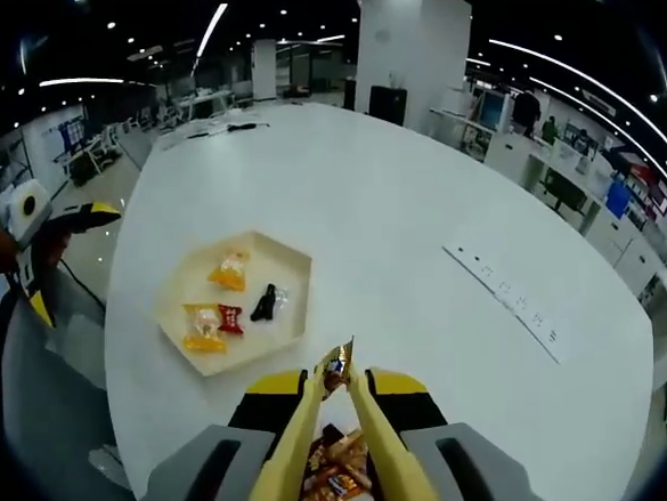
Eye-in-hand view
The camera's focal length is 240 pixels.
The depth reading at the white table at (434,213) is 47.3 cm.
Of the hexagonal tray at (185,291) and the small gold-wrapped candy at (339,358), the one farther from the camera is the hexagonal tray.
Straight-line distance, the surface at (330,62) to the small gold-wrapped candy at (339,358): 618.6 cm.
